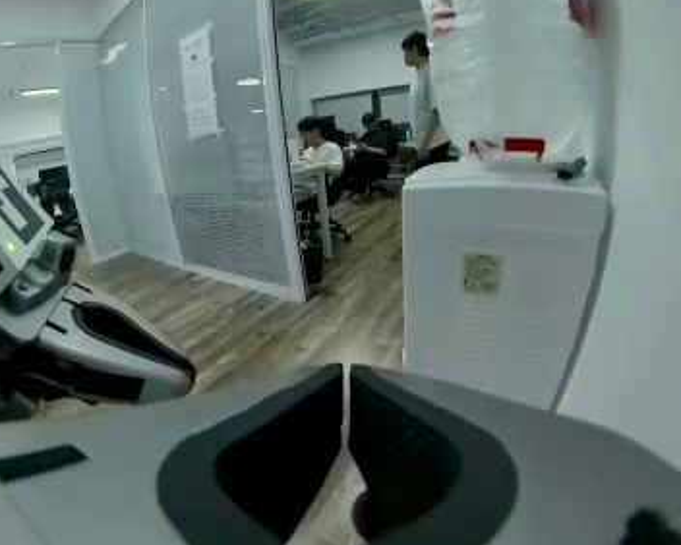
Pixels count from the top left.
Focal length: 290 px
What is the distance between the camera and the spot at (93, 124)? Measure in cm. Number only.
230.6
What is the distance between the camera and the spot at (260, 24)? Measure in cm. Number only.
110.9
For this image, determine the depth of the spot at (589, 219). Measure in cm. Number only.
28.8
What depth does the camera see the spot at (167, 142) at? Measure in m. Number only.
1.826
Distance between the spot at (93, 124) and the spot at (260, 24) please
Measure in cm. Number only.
253.4
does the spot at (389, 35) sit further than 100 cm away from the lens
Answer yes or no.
yes
